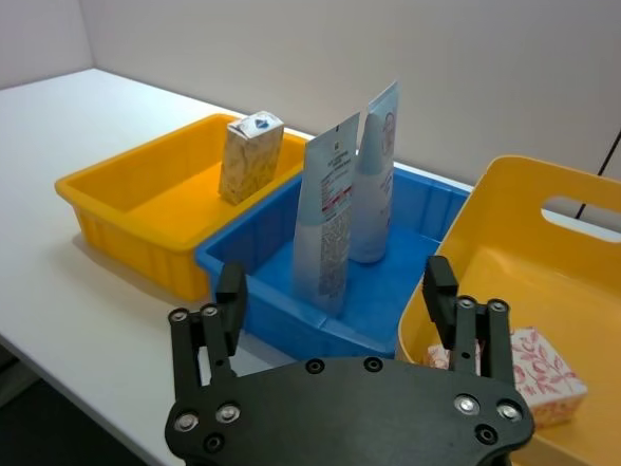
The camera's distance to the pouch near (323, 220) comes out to 0.294 meters.
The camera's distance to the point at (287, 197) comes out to 0.402 meters.
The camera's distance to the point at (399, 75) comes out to 0.520 meters.
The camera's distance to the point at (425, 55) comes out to 0.489 meters.
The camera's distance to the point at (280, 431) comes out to 0.103 meters.
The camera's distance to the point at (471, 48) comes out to 0.456 meters.
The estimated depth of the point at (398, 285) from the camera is 0.396 meters.
